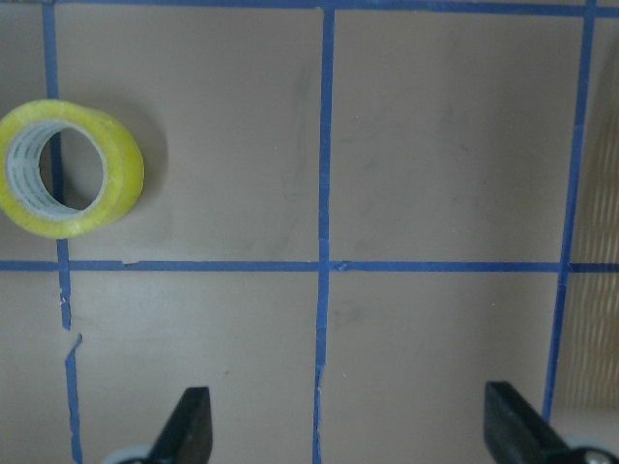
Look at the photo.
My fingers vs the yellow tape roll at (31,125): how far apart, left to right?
23.8 cm left

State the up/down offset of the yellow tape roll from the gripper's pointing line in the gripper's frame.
12.5 cm up

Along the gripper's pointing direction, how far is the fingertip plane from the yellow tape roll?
21.0 cm

